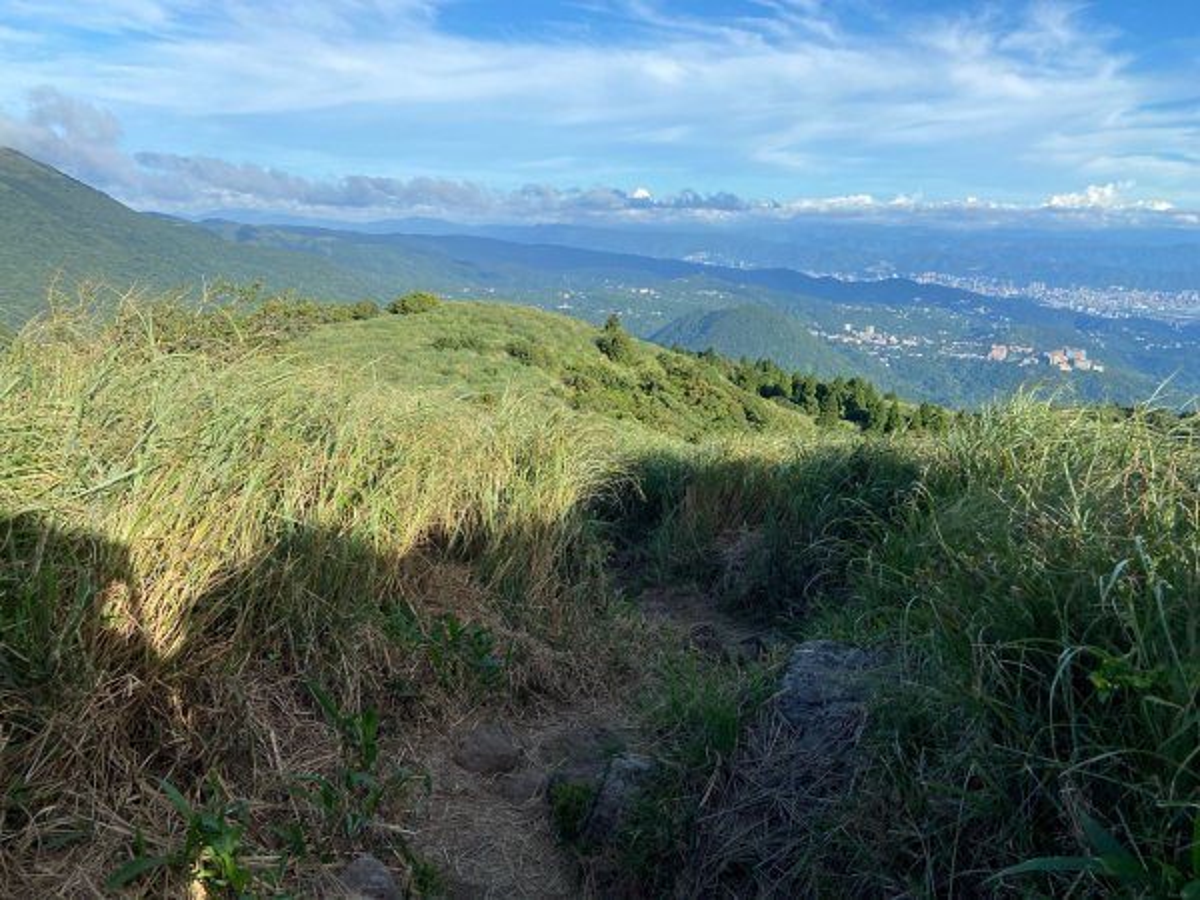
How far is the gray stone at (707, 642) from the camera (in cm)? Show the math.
Opposite edges: (689, 640), (723, 640)
Physical size ≈ 18.4 cm
Size in the image = 723 - 689 = 34 px
Focal length ≈ 910 px
Depth = focal length · physical size / size in the image = 910 · 18.4 / 34 = 492.5 cm
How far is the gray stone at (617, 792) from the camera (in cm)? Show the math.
Opposite edges: (634, 753), (594, 842)
Physical size ≈ 31.6 cm
Size in the image = √((634 - 594)² + (842 - 753)²) = 98 px
Depth = focal length · physical size / size in the image = 910 · 31.6 / 98 = 293.4 cm
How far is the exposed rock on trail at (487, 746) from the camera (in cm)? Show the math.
Opposite edges: (454, 751), (522, 751)
Physical size ≈ 26.6 cm
Size in the image = 522 - 454 = 68 px
Depth = focal length · physical size / size in the image = 910 · 26.6 / 68 = 356.0 cm
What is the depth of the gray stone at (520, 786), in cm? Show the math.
Opposite edges: (500, 792), (547, 779)
Physical size ≈ 18.5 cm
Size in the image = √((547 - 500)² + (792 - 779)²) = 49 px
Depth = focal length · physical size / size in the image = 910 · 18.5 / 49 = 343.6 cm
